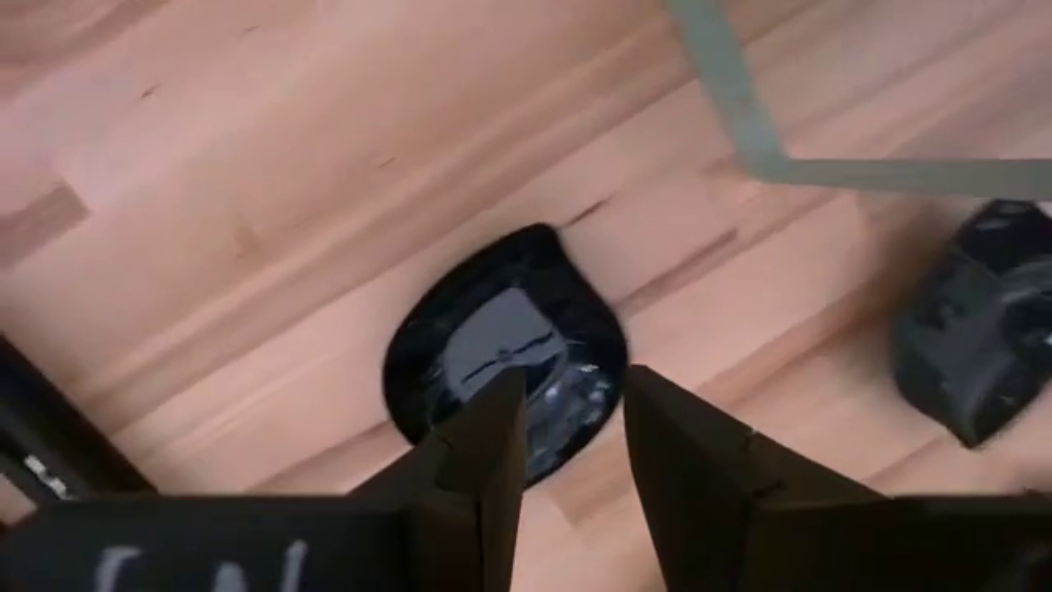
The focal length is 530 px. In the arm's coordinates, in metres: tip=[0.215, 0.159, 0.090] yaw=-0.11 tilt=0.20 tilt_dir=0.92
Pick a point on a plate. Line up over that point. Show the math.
Plate: pixel (492, 329)
Going straight down, the gripper lands at: (536, 316)
Offset right in the picture ≈ -0.016 m
Offset up in the picture ≈ -0.005 m
Picture right, in the arm's axes = (cos(yaw), sin(yaw)) = (cos(-0.11), sin(-0.11)) = (0.994, -0.110)
Picture up, in the arm's axes = (-sin(yaw), cos(yaw)) = (0.110, 0.994)
Move = offset right × picture right + offset up × picture up = -0.016 × (0.994, -0.110) + (-0.005) × (0.110, 0.994) = (-0.016, -0.003) m
Goal = tip + move = (0.215, 0.159) + (-0.016, -0.003) = (0.199, 0.156) m
Distance to move = √((-0.016)² + (-0.003)²) = 0.016 m
Already lined up (within 0.02 m)? 0.016 < 0.02, so yes
